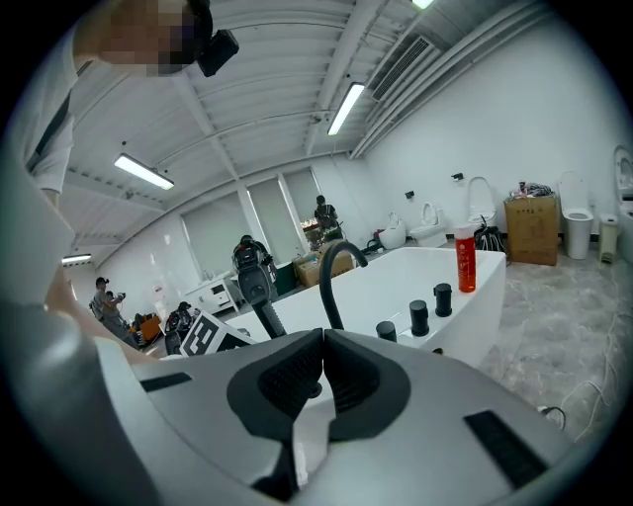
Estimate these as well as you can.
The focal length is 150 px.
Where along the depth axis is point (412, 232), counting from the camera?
9.4 ft
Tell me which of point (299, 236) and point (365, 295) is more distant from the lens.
point (299, 236)
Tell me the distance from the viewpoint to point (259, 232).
14.6 ft
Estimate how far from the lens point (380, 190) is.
15.5 ft
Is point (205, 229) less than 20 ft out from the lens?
yes
